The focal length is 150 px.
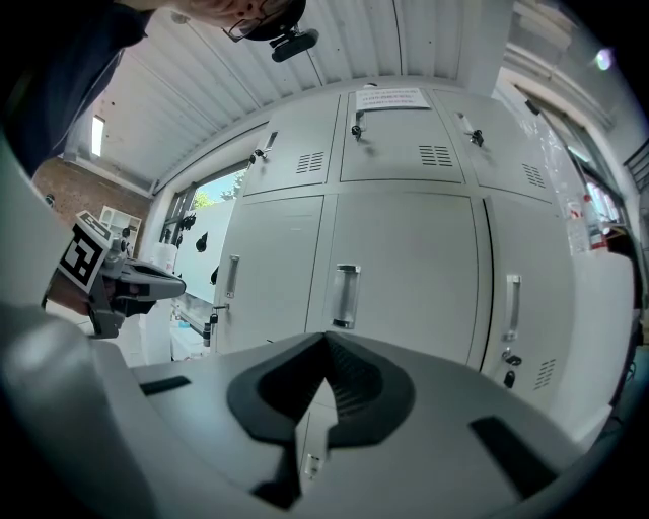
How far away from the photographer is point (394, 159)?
0.275 metres

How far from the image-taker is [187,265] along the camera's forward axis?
68.94 inches

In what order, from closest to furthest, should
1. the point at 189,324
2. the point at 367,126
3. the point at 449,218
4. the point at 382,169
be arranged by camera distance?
the point at 449,218 < the point at 382,169 < the point at 367,126 < the point at 189,324

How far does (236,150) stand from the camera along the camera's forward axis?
1495mm

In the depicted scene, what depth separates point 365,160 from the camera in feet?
0.971

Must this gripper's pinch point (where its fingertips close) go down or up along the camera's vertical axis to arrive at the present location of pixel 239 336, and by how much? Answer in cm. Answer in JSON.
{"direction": "down", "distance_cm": 13.4}

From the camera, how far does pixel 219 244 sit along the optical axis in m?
1.516

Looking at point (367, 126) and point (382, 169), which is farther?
point (367, 126)

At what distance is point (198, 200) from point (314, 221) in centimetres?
282.1

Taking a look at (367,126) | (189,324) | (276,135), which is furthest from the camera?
(189,324)

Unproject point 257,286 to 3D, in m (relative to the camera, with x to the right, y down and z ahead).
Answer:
(-0.148, 0.065, 0.320)

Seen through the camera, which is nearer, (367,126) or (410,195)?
(410,195)

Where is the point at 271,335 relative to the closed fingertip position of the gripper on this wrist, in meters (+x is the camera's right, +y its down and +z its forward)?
(-0.102, 0.108, 0.180)

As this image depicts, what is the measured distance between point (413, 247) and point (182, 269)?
108.80 inches

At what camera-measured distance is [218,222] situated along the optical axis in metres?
1.609

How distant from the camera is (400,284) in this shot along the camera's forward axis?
0.760 ft

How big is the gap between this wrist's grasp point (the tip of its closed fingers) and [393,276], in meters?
0.179

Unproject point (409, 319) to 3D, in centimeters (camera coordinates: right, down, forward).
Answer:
(13.5, 10.0, 21.6)

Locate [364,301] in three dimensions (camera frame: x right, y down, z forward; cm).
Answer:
(6.7, 7.4, 24.4)

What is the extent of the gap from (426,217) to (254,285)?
0.372m

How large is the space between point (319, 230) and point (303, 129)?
354mm

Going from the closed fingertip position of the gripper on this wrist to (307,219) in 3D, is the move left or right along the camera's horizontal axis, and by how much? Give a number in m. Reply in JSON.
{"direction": "left", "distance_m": 0.027}

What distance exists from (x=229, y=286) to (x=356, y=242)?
12.68 inches

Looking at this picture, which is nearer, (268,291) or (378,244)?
(378,244)

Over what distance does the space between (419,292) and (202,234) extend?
233.4 centimetres

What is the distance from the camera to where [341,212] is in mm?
290

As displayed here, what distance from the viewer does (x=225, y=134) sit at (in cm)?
133.8
